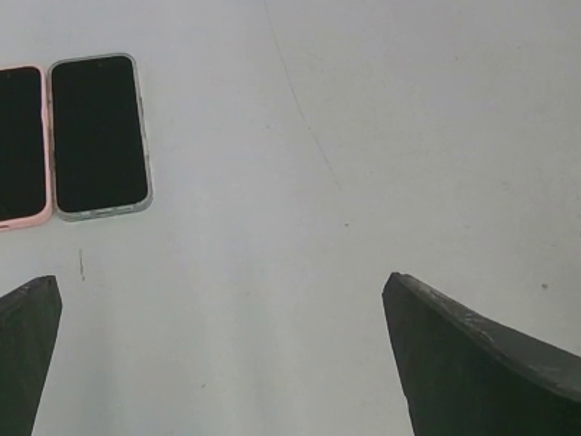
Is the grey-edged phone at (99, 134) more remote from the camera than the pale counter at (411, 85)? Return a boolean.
false
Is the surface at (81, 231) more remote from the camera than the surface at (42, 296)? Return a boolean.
true
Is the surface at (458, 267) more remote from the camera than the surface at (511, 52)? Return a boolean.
false
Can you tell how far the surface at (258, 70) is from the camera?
49.5 cm
